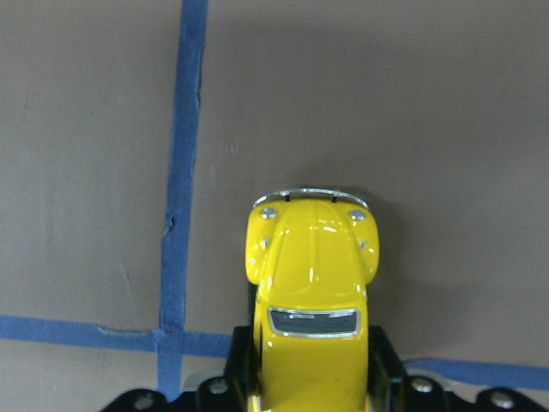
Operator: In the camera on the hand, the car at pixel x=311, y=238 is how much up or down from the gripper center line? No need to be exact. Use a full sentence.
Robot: In the wrist camera image, the vertical offset of the car at pixel x=311, y=238 from the gripper's pointing line is 5 centimetres up.
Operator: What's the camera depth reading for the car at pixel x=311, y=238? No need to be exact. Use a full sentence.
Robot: From where the picture was taken, the car at pixel x=311, y=238 is about 14 centimetres away.
